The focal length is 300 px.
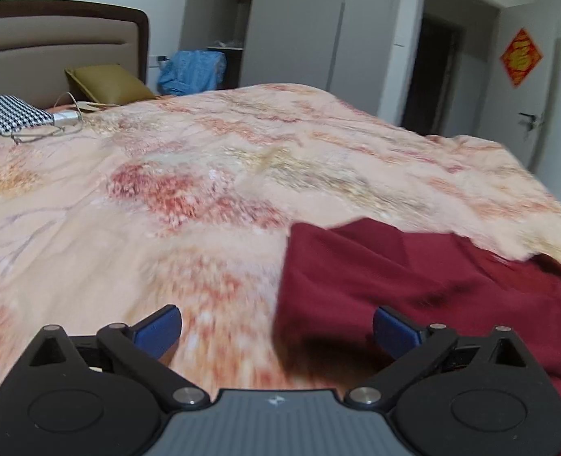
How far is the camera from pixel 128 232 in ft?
0.81

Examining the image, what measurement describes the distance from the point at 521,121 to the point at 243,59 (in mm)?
2453

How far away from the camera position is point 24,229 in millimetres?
216

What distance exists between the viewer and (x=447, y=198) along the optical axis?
1.641ft

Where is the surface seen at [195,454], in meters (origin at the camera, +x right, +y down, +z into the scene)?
(-0.016, 0.042, 0.043)

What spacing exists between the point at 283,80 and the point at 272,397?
9.211ft

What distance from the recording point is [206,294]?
7.54 inches

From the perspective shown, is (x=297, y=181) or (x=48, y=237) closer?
(x=48, y=237)

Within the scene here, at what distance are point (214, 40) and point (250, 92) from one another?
2.01 m

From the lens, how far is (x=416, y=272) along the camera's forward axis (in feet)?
0.82

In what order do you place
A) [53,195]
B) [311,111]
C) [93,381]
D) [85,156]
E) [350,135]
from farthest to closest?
[311,111] → [350,135] → [85,156] → [53,195] → [93,381]

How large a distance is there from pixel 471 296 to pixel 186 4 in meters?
2.87

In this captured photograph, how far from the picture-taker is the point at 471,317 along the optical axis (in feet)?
0.66

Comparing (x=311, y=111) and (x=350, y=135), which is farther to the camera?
(x=311, y=111)

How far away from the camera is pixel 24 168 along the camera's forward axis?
12.15 inches

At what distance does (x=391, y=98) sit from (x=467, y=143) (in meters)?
1.38

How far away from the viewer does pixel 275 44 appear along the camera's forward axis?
93.20 inches

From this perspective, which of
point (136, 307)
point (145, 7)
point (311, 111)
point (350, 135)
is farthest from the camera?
point (145, 7)

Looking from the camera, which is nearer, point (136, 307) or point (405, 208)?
point (136, 307)

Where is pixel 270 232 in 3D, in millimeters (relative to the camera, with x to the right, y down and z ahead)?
(-9, 4, 287)

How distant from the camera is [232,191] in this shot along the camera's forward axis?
14.00 inches

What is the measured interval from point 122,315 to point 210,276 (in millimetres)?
69

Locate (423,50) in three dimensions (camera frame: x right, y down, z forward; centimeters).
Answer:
(199.7, -248.7, 334.6)
